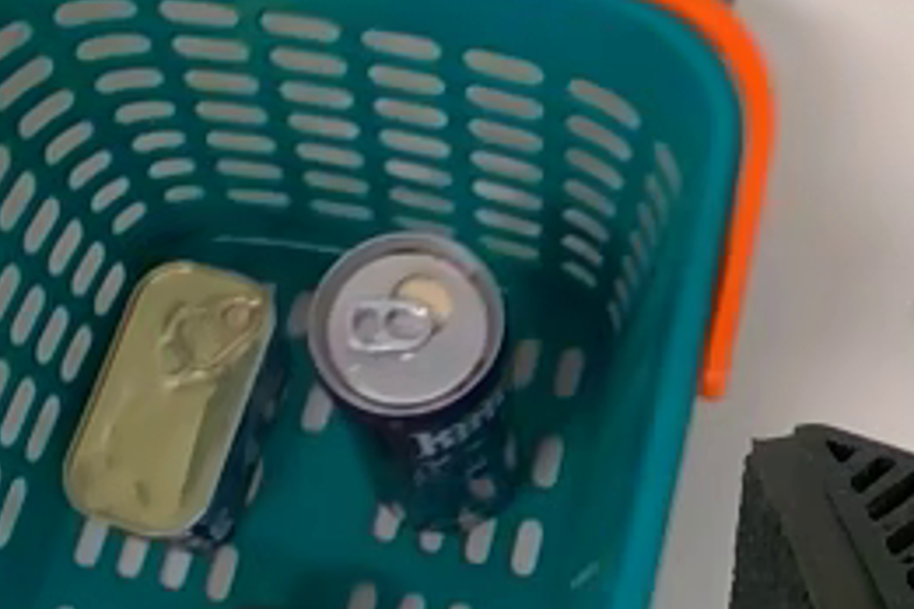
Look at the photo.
The silver lid at pixel (404, 330) measures 5.4 centimeters across.
The distance between the lens and the silver lid at pixel (404, 330) is 38.5 centimeters.
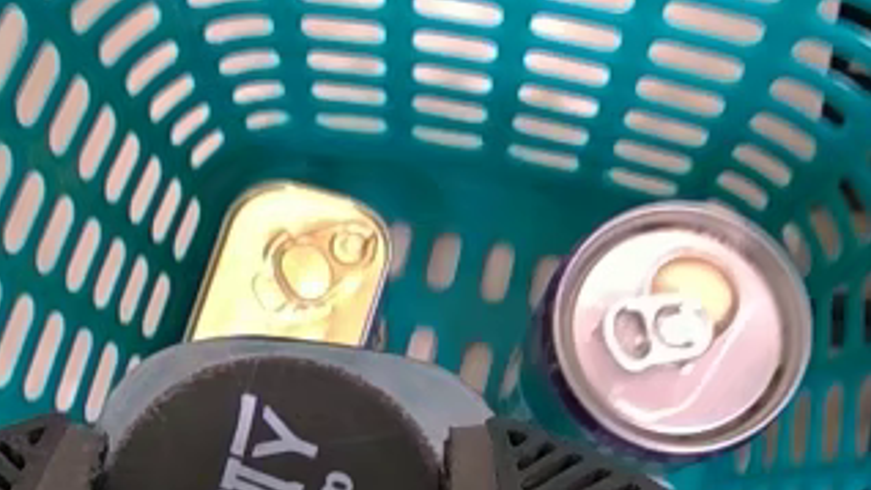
The distance between the lens and the silver lid at pixel (683, 316) is 23.0 centimeters.
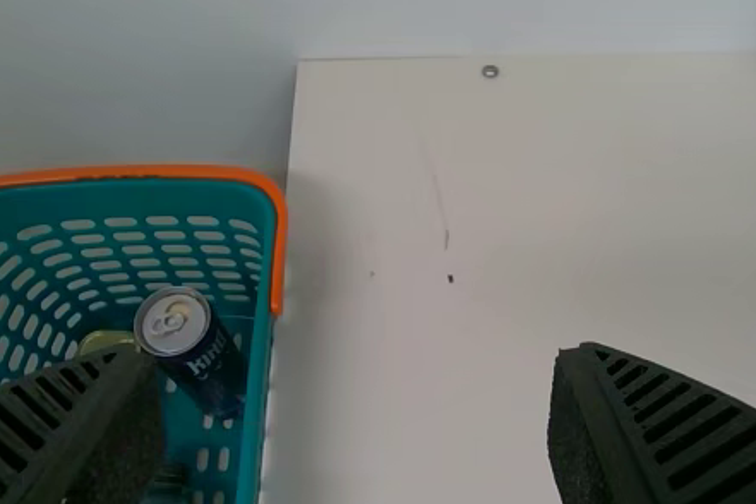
The distance between the lens and the silver lid at pixel (174, 316) is 47.4 centimeters.
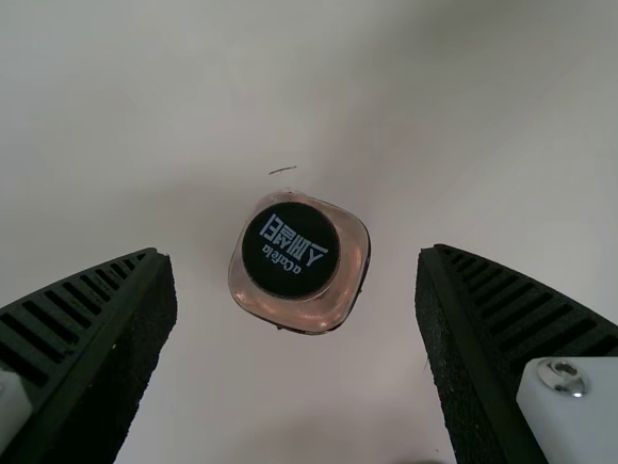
The distance between the lens and the black cap at pixel (291, 242) is 16.6 centimeters.
